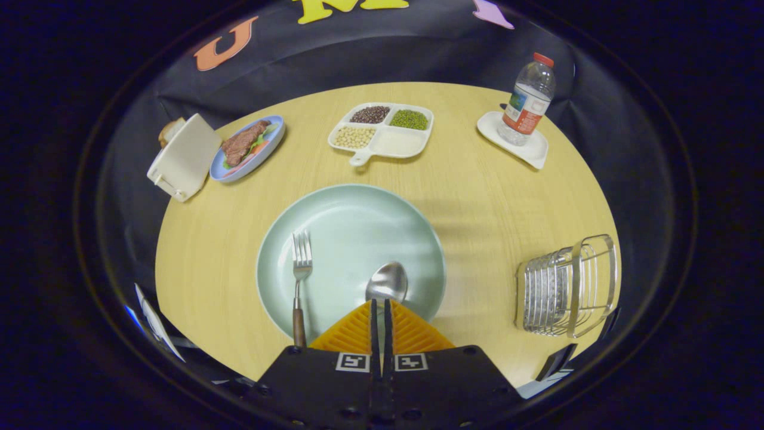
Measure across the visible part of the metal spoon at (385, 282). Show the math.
Actual span: about 3.9 cm
Edge pixels: (368, 282), (407, 282)
Apparent span = 407 - 368 = 39 px
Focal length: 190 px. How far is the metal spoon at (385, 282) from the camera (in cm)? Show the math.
Distance from the camera = focal length * actual span / apparent span = 190 * 3.9 / 39 = 19.0 cm
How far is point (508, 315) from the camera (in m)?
0.161
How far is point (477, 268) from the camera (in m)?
0.194
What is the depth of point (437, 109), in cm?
33.5
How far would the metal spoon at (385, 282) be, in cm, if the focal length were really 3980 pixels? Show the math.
Distance from the camera = focal length * actual span / apparent span = 3980 * 3.9 / 39 = 398.0 cm
